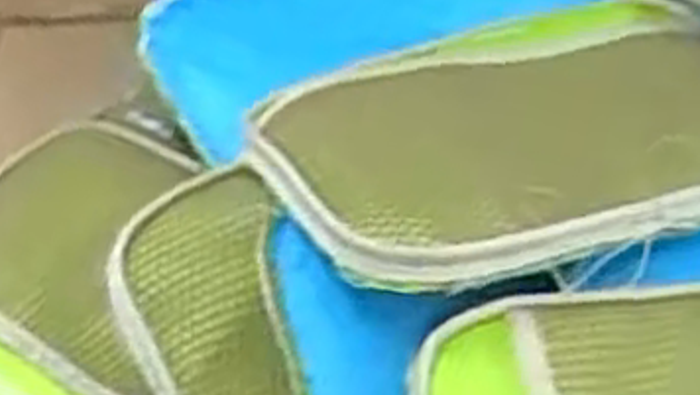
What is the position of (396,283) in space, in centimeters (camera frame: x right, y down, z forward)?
(1.3, 2.5, 40.5)

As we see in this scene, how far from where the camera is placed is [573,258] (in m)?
0.416

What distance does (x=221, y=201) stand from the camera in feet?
1.511

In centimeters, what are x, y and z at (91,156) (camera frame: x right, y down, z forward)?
(-10.3, -1.6, 56.9)

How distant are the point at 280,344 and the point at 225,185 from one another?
6.5 centimetres

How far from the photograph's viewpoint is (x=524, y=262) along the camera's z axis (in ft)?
1.336

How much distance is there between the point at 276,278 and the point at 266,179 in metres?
0.036

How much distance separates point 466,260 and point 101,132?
0.714 feet

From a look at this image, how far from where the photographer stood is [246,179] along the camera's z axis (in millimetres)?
460

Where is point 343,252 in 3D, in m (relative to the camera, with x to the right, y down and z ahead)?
(-0.002, 0.016, 0.414)

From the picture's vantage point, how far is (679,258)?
43.5 cm

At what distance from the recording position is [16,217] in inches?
23.06

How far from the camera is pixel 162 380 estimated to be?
17.00 inches

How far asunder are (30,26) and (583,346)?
49.4 centimetres

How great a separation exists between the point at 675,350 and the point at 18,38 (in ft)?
1.684

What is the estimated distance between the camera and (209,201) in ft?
1.524

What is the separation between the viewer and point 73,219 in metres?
0.567
